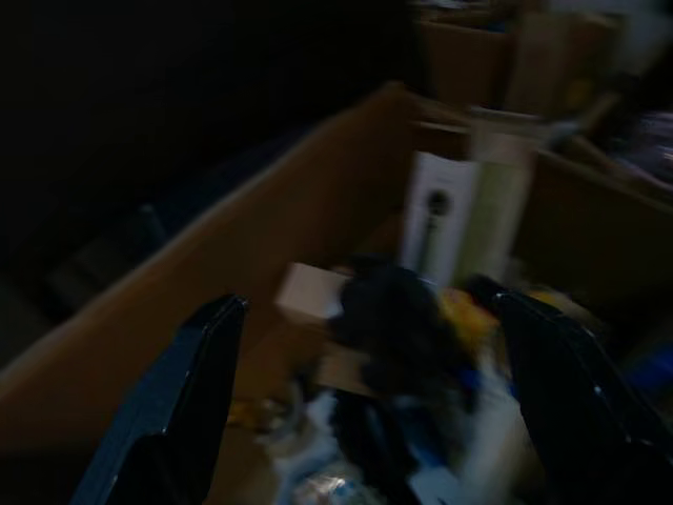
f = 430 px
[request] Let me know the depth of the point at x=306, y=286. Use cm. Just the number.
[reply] 39.4
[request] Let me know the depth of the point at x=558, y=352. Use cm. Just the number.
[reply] 8.4
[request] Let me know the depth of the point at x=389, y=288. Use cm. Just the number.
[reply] 30.5
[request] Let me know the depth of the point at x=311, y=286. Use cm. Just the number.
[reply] 39.3
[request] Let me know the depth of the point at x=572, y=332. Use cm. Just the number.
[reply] 8.4
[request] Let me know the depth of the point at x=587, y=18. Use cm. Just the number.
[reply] 83.8
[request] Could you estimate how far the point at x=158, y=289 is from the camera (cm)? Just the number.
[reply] 31.8
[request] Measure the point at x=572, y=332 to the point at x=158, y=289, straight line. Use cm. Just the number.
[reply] 29.6
